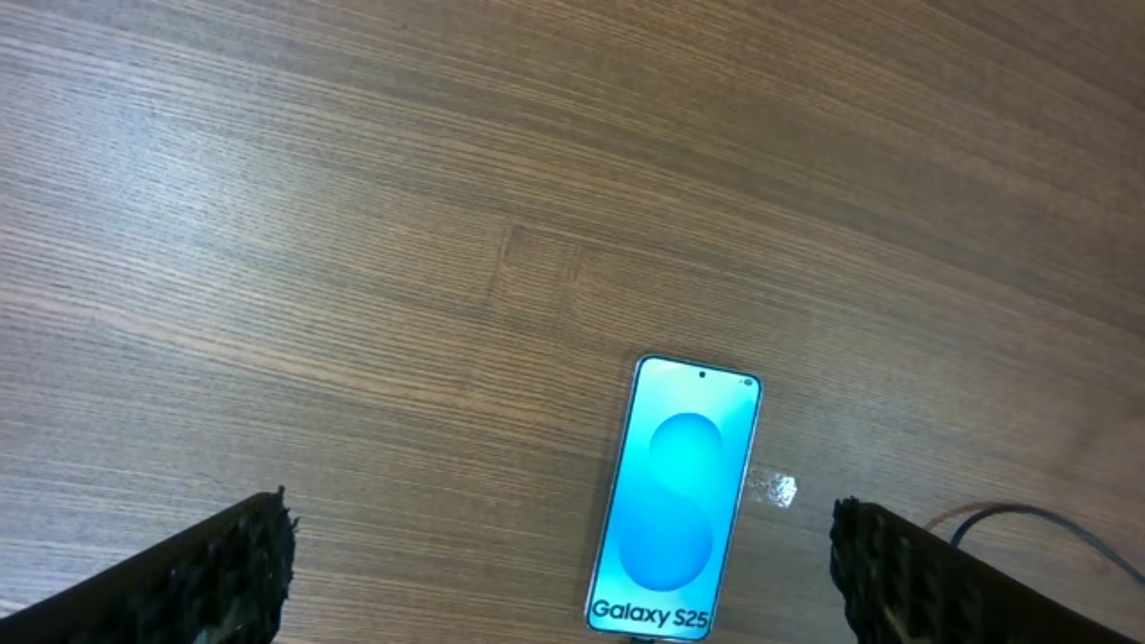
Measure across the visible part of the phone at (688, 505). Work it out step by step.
Real size: about 6.8 cm
Opposite edges: (612, 489), (734, 515)
Size in pixels = sqrt((734 - 612)^2 + (515 - 489)^2) = 125 px
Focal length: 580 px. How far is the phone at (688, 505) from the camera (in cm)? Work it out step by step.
Distance = focal length * real size / size in pixels = 580 * 6.8 / 125 = 31.6 cm
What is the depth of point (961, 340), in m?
0.342
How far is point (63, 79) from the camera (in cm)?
25.0
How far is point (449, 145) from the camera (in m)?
0.282
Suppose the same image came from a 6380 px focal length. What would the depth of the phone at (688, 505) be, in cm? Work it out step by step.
Distance = focal length * real size / size in pixels = 6380 * 6.8 / 125 = 347.1 cm
